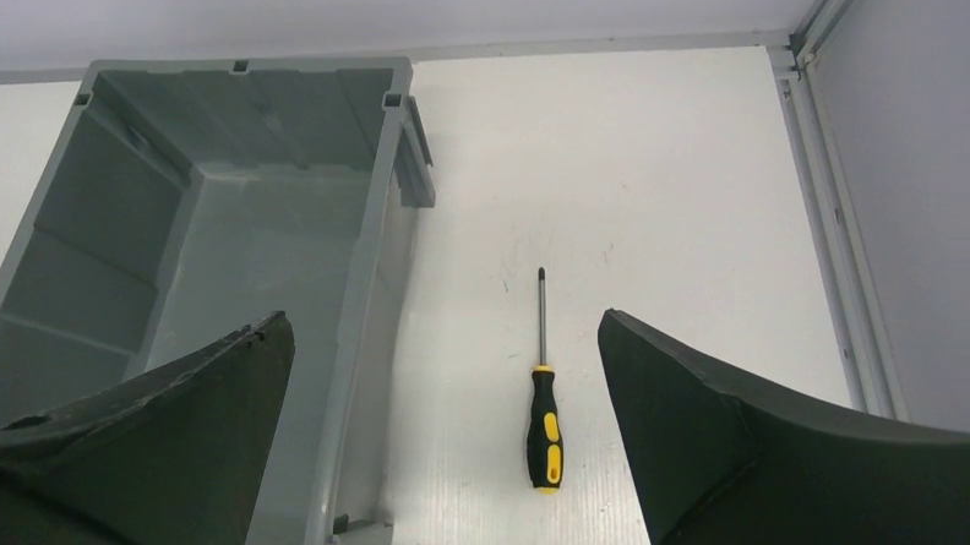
Prompt: From the camera's view, which way, right or left, would the gripper need to slide to meet the black-and-yellow handle?
Response: Right

Prompt: Treating the image as a 2D array with row 0 at the bottom, is the black-and-yellow handle in a higher-numbered row than the thin shaft?
Response: No

Prompt: If a vertical line through the gripper splits the frame and I delete the piece holding the thin shaft, is it the left or right piece that gets deleted?
Response: Right

